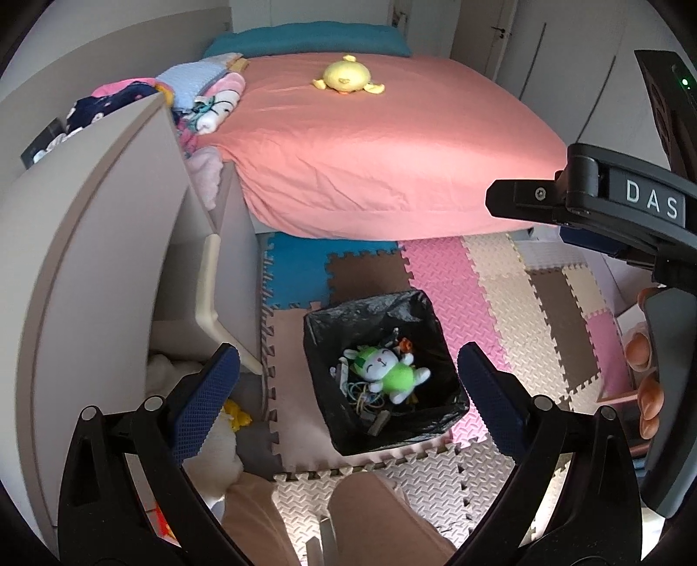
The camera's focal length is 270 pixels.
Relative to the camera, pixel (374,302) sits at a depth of 0.655 meters.
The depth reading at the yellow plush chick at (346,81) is 0.763 meters.
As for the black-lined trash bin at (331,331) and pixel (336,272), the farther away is pixel (336,272).
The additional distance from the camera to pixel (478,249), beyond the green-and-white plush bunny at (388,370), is 0.380 meters.
